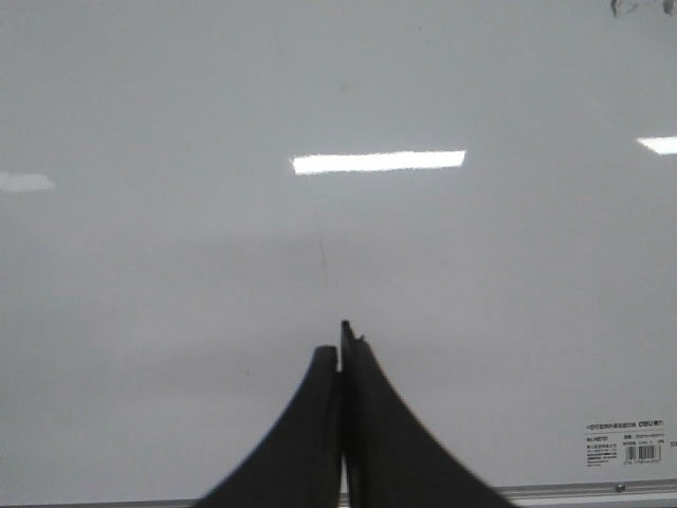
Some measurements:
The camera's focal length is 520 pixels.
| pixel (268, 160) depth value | 30.5 cm |
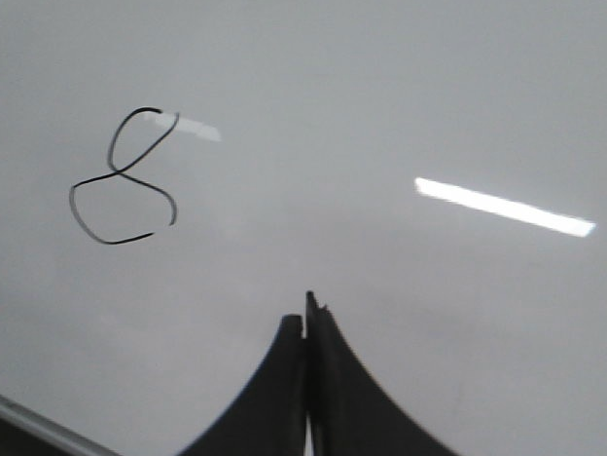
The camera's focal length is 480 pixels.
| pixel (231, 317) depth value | 37.3 cm |
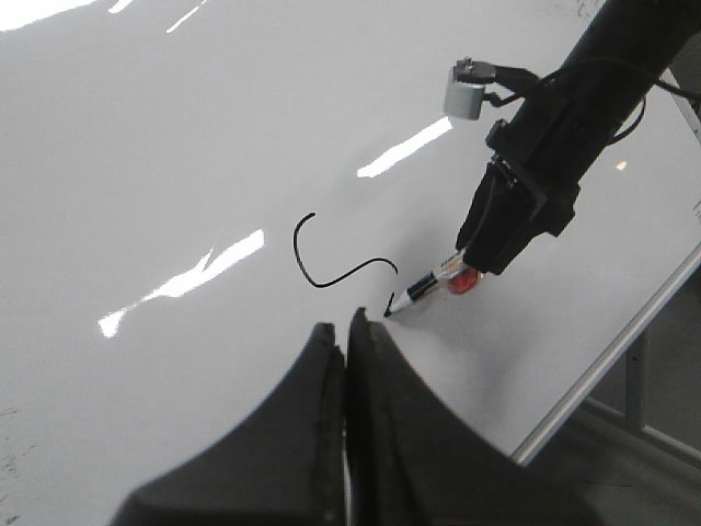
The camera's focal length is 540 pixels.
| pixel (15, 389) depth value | 34.6 cm |
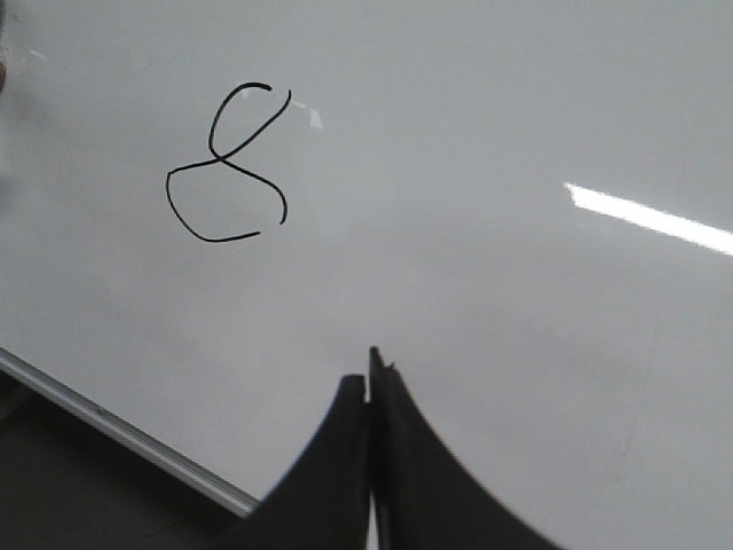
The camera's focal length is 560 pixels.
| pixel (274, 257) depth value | 39.4 cm |
